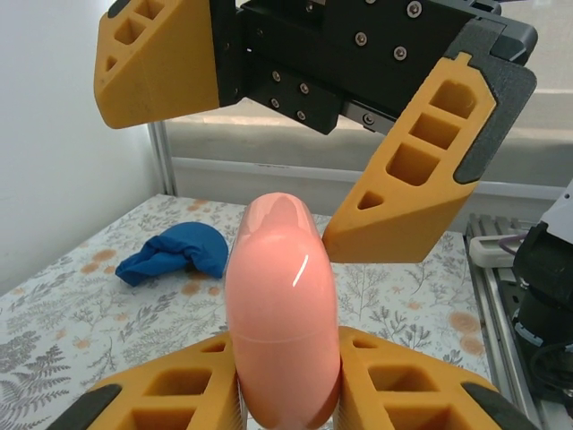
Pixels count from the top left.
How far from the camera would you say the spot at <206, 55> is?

From the viewpoint of this photo, the spot at <206, 55> is 15.0 cm away.

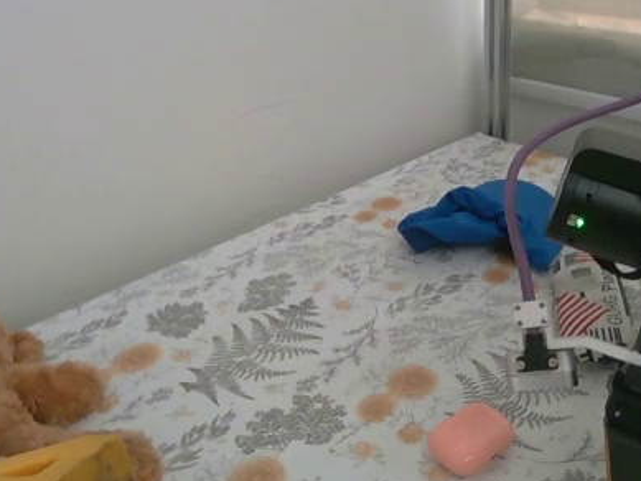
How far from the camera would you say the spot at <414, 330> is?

From the viewpoint of this photo, the spot at <414, 330> is 59.5 cm away.

